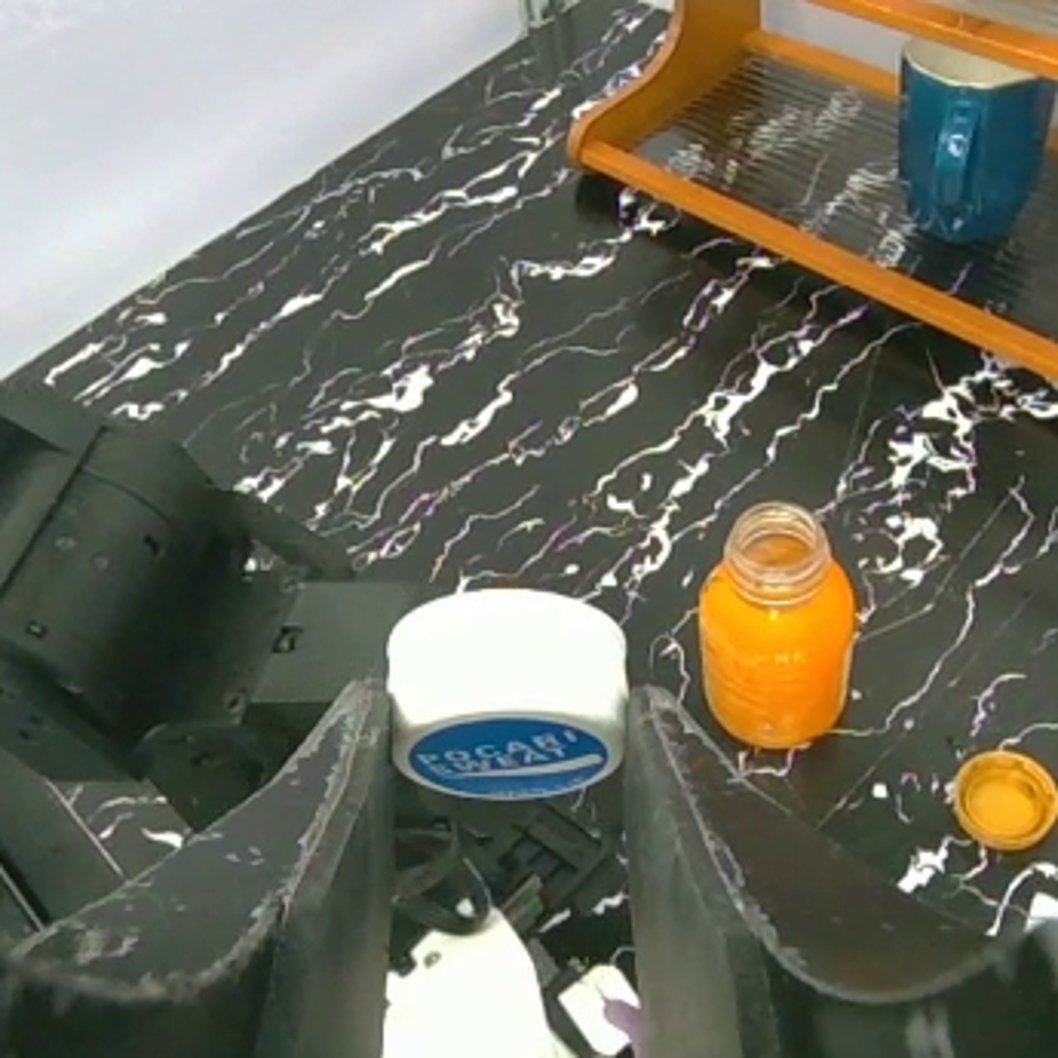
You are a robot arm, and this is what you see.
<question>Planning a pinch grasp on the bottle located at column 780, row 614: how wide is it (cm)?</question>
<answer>6 centimeters</answer>
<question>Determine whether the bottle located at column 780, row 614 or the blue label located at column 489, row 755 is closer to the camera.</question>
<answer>The blue label</answer>
